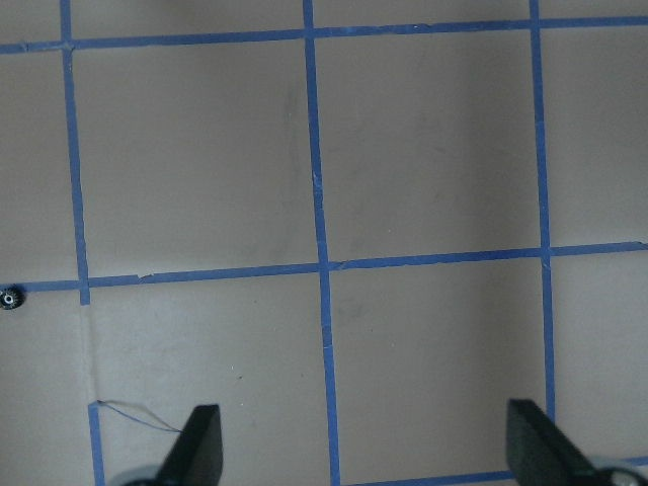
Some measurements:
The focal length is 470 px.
Q: Project the fingertip-to-small black bearing gear at (12, 298) vector onto the approach axis: how long is it?
a) 20 centimetres b) 13 centimetres c) 8 centimetres d) 31 centimetres
A: d
Q: Horizontally speaking, is the small black bearing gear at (12, 298) right of the tool tip?
a) Yes b) No
A: b
